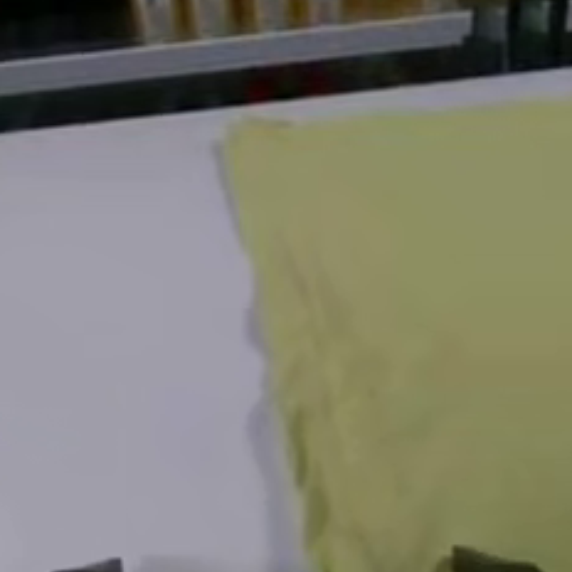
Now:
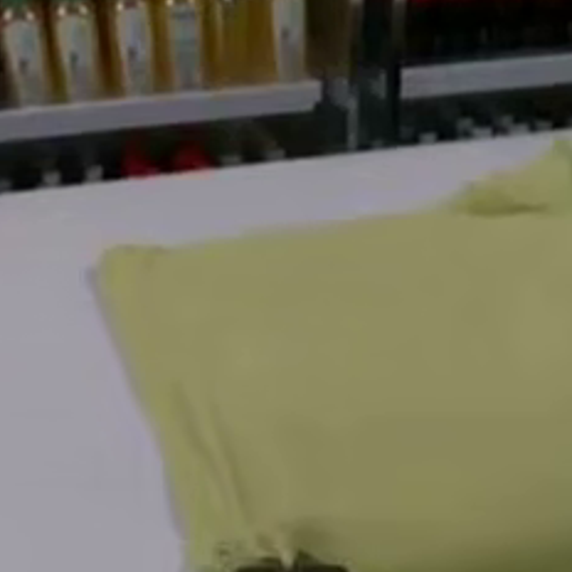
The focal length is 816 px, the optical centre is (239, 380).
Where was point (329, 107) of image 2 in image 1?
[479, 40]
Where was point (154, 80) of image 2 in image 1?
[288, 13]
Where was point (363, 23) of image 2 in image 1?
out of view
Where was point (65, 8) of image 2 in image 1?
out of view
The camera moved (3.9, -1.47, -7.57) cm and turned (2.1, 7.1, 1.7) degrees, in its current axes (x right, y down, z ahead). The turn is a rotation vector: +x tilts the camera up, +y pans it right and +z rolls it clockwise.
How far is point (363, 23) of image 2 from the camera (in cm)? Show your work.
Match in image 1: out of view, so can't triangulate
Depth ≈ 105.0 cm
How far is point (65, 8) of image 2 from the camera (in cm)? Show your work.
Match in image 1: out of view, so can't triangulate
Depth ≈ 106.8 cm
